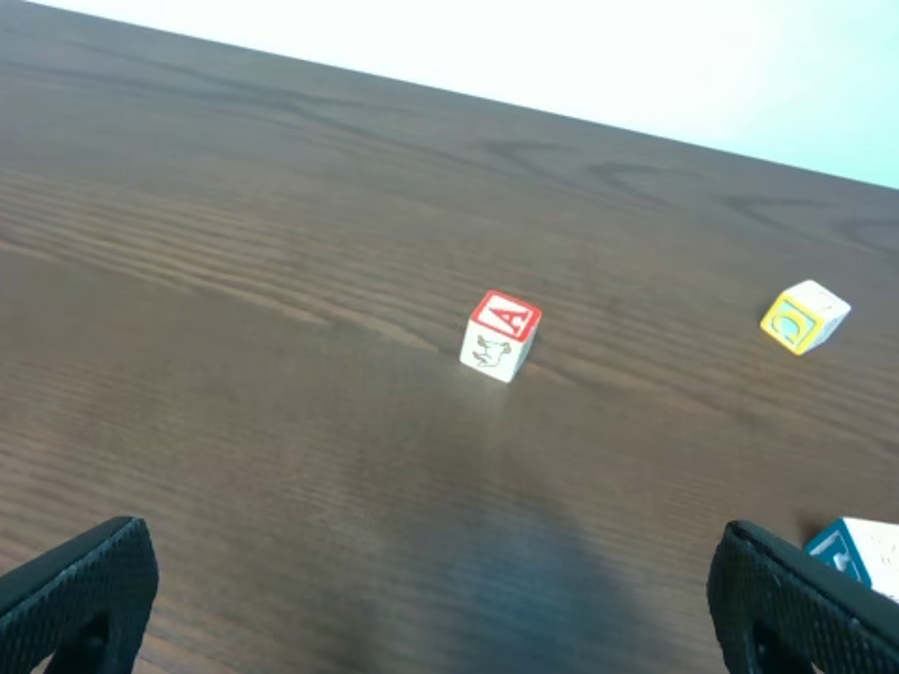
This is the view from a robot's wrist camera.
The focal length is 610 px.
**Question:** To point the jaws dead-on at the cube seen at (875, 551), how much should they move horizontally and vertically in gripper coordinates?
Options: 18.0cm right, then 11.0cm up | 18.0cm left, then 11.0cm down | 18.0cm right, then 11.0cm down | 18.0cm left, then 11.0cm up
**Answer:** 18.0cm right, then 11.0cm down

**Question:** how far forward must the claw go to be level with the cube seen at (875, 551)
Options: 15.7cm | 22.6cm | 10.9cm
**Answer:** 10.9cm

